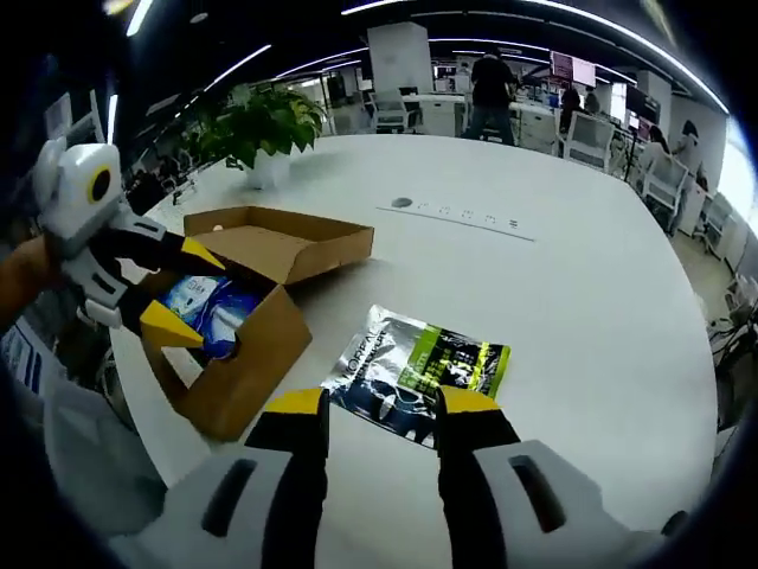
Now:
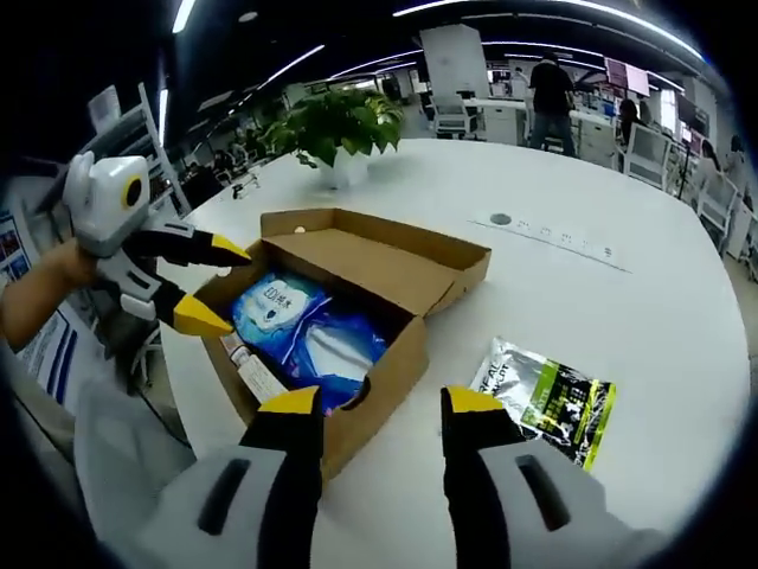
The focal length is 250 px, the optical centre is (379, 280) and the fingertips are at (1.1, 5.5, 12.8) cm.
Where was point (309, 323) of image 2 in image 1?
[213, 304]
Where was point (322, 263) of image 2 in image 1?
[224, 252]
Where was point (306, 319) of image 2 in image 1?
[211, 300]
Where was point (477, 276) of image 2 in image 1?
[355, 252]
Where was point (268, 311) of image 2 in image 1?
[188, 299]
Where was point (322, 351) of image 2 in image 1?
[222, 325]
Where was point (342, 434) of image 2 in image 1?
[228, 385]
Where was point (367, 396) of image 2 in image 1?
[239, 351]
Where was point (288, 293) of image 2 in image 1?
[203, 282]
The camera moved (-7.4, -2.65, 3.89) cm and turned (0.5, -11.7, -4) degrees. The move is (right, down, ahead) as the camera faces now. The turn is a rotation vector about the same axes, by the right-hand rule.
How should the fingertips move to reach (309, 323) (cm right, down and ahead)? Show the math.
In image 1: (213, 304)
Lens distortion: too large to triangulate
Depth ≈ 25.5 cm
Right of the camera ≈ -7.5 cm
Down from the camera ≈ 4.6 cm
From the fingertips = (right, down, depth) − fingertips = (-7.5, 4.6, 25.5) − (1.1, 5.5, 12.8) = (-8.6, -0.9, 12.7) cm
Between the fingers? no
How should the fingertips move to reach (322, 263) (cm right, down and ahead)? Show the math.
In image 1: (224, 252)
Lens distortion: too large to triangulate
Depth ≈ 27.1 cm
Right of the camera = (x − centre x) × depth ÷ focal length = (322 − 379) × 27.1 ÷ 250 = -6.2 cm
Down from the camera = (y − centre y) × depth ÷ focal length = (263 − 280) × 27.1 ÷ 250 = -1.8 cm
From the fingertips = (right, down, depth) − fingertips = (-6.2, -1.8, 27.1) − (1.1, 5.5, 12.8) = (-7.3, -7.3, 14.3) cm
Between the fingers? no
